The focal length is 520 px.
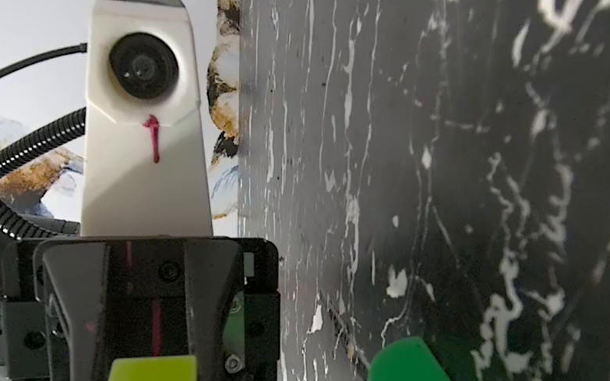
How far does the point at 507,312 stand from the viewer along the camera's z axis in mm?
81

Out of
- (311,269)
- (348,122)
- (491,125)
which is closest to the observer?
(491,125)

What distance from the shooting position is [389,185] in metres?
0.13

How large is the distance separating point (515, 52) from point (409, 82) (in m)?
0.04

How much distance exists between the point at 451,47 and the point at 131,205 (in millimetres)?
118

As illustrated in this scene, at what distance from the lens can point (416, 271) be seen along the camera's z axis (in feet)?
0.38

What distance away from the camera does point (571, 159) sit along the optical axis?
0.07 meters

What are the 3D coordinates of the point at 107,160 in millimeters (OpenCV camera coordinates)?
(-64, -8, 176)

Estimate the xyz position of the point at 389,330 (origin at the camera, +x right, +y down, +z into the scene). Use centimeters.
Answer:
(2.1, 3.3, 12.9)

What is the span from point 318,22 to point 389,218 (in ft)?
0.31

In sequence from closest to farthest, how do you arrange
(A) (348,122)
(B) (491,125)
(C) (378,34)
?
(B) (491,125)
(C) (378,34)
(A) (348,122)

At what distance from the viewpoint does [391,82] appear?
0.13 metres

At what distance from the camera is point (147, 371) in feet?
0.33

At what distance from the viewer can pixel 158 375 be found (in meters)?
0.10

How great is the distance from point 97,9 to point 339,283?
10.6cm

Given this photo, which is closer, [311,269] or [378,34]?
[378,34]

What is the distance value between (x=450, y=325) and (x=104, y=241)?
11.6 centimetres

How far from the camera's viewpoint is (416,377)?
0.315 feet

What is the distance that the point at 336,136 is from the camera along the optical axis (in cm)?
17.7

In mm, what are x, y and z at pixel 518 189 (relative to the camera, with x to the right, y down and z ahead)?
(32, 0, 80)

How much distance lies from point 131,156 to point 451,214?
0.376 ft

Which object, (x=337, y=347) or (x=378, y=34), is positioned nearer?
(x=378, y=34)
